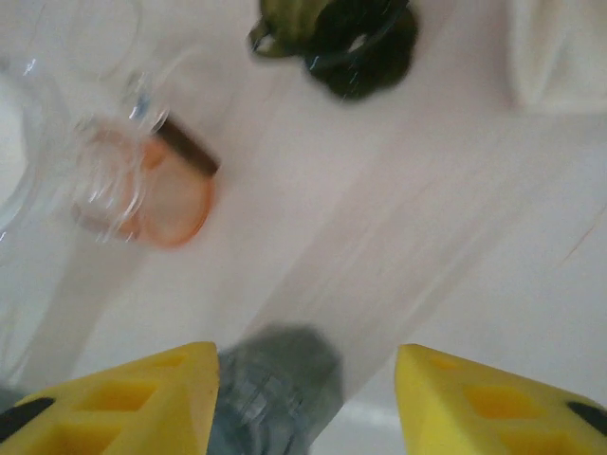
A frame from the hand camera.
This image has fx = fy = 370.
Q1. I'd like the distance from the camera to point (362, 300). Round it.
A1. approx. 0.30 metres

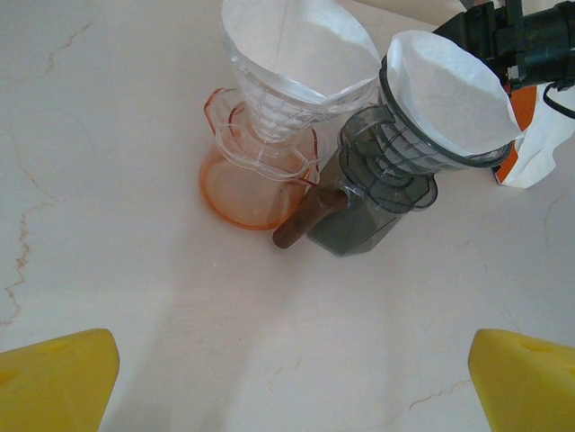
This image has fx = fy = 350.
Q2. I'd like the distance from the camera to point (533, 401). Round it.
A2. approx. 0.07 metres

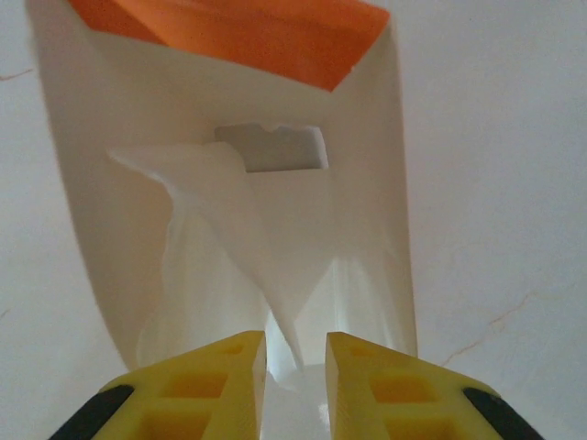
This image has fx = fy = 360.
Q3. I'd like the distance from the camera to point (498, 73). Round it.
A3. approx. 0.20 metres

